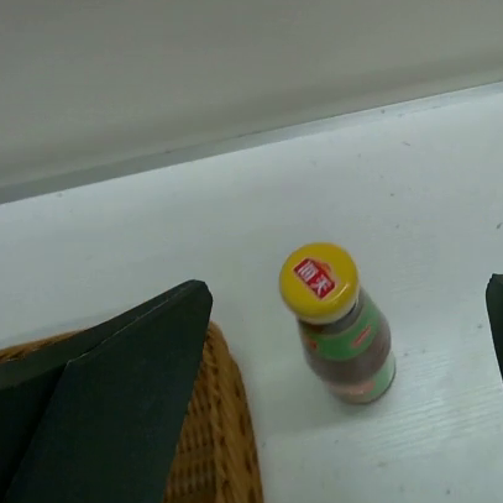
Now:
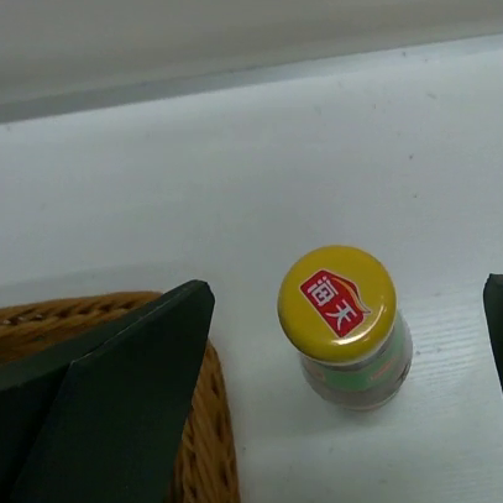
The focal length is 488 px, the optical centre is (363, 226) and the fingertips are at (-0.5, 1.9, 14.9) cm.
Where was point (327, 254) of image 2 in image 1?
[311, 248]
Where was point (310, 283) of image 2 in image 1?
[300, 267]
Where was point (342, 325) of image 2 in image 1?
[321, 291]
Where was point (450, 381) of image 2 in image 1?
[434, 376]
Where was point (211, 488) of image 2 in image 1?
[239, 471]
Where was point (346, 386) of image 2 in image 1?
[334, 354]
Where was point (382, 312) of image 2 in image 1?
[348, 282]
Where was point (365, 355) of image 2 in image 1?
[339, 313]
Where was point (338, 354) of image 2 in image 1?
[320, 311]
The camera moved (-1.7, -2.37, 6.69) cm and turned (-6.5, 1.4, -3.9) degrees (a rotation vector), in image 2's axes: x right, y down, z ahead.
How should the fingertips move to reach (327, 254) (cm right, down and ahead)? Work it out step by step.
Match in image 1: (311, 248)
Lens distortion: small
With the camera's turn undone = (311, 248) rotated by (6.5, -1.4, 3.9) degrees = (299, 189)
Disparity in y = 189 − 254 = -65 px
Pixels from centre = 189 − 226 = -37 px
Depth = (focal length × move down − pixels from centre × move ahead) / disparity = (488 × (-2.37) − (-37) × 6.69) / (-65) = (-1156.56 − (-247.53)) / (-65) = -909.03 / (-65) = 14.0 cm
Right of the camera = (x − centre x) × depth / focal length = (327 − 363) × 14.0 / 488 = -1.0 cm
Down from the camera = (y − centre y) × depth / focal length = (254 − 226) × 14.0 / 488 = 0.8 cm
Offset = (right, down, depth) − fingertips = (-1.0, 0.8, 14.0) − (-0.5, 1.9, 14.9) = (-0.5, -1.1, -0.9) cm
Between the fingers? maybe
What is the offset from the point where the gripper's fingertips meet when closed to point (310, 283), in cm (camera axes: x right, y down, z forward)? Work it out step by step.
Match in image 1: (300, 267)
Lens distortion: small
With the camera's turn undone = (300, 267) rotated by (6.5, -1.4, 3.9) degrees = (287, 207)
Disparity in y = 207 − 283 = -76 px
Pixels from centre = 207 − 226 = -19 px
Depth = (focal length × move down − pixels from centre × move ahead) / disparity = (488 × (-2.37) − (-19) × 6.69) / (-76) = (-1156.56 − (-127.11)) / (-76) = -1029.45 / (-76) = 13.5 cm
Right of the camera = (x − centre x) × depth / focal length = (310 − 363) × 13.5 / 488 = -1.5 cm
Down from the camera = (y − centre y) × depth / focal length = (283 − 226) × 13.5 / 488 = 1.6 cm
Offset = (right, down, depth) − fingertips = (-1.5, 1.6, 13.5) − (-0.5, 1.9, 14.9) = (-1.0, -0.3, -1.4) cm
Between the fingers? maybe
